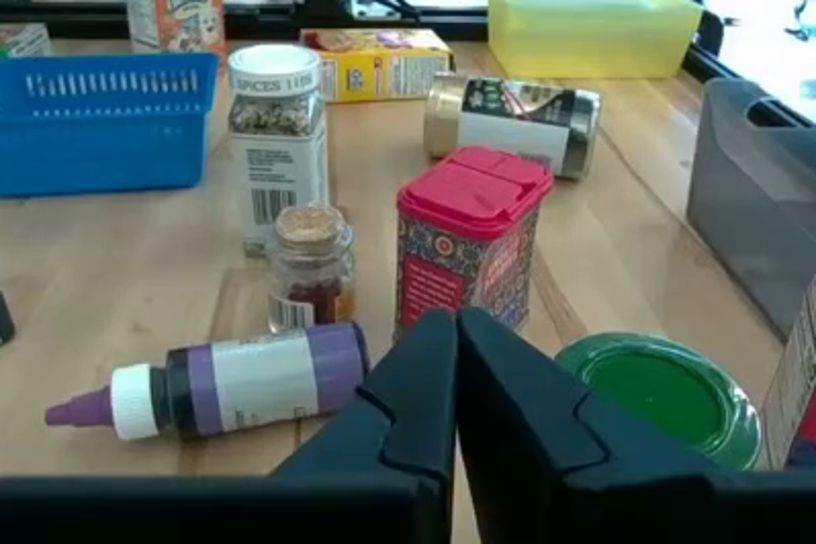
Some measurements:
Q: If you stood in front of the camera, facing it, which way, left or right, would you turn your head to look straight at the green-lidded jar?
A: left
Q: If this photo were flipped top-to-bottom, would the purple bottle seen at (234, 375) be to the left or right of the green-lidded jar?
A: left
